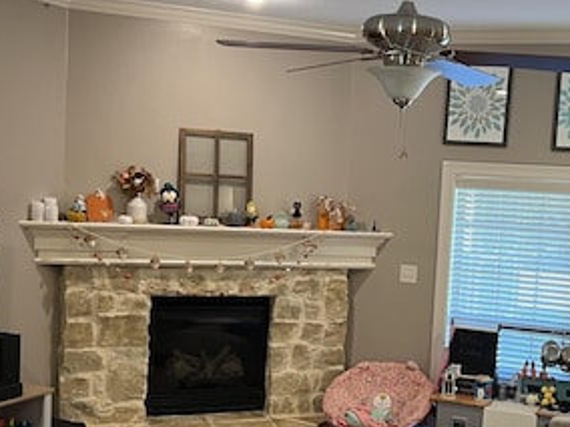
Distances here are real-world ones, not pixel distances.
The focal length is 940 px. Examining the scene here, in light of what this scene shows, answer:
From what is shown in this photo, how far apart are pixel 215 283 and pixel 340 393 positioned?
104 centimetres

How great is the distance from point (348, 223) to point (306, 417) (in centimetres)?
128

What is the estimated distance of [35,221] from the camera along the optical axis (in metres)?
5.44

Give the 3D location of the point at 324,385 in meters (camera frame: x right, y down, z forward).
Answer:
(0.26, 1.13, 6.10)

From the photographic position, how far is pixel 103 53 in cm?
570

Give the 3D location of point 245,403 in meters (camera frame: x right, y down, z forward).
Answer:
(-0.25, 1.23, 6.08)

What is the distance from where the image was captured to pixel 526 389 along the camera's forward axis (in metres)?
5.49

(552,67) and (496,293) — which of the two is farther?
(496,293)

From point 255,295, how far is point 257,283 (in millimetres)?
77

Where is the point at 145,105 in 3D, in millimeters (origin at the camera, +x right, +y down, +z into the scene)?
(-818, -638, 5798)

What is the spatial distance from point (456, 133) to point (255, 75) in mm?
1306

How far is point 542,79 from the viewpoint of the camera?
561cm

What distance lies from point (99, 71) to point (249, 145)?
990 millimetres

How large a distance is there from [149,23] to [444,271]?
7.71 feet

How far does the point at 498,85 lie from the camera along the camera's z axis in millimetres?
5738

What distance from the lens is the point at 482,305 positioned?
593 centimetres

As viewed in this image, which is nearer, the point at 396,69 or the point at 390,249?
the point at 396,69

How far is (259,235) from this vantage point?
5893 mm

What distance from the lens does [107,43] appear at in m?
5.71

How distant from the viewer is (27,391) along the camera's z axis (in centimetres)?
513

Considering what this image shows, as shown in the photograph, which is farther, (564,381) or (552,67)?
(564,381)
